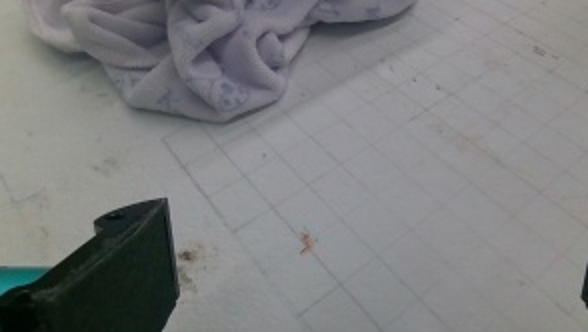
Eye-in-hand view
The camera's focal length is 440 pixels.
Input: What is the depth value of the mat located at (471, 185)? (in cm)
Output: 19 cm.
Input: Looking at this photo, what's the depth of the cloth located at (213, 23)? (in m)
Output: 0.22 m.
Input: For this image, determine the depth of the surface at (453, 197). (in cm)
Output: 19 cm.
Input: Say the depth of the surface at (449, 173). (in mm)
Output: 198 mm.
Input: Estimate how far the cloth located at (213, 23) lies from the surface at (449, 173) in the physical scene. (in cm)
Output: 13 cm.
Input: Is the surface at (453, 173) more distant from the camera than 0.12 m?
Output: Yes.
